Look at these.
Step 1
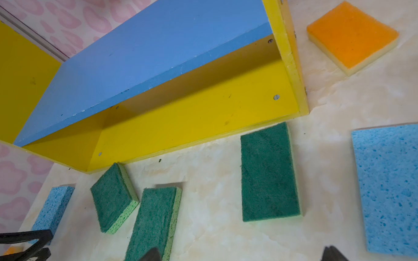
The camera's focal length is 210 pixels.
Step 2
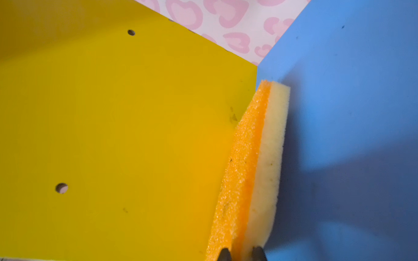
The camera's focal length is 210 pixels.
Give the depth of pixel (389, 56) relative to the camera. about 86 mm
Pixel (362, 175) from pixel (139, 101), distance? about 159 mm
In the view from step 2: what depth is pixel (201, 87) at about 202 mm
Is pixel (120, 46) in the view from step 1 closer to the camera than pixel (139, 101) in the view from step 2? nope
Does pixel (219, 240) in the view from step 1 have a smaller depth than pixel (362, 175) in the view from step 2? nope
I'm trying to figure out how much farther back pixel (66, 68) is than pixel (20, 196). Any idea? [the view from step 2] about 34 mm
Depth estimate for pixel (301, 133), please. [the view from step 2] about 129 mm
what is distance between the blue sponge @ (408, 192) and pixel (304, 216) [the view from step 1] about 102 mm
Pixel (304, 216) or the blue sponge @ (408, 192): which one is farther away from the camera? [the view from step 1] pixel (304, 216)
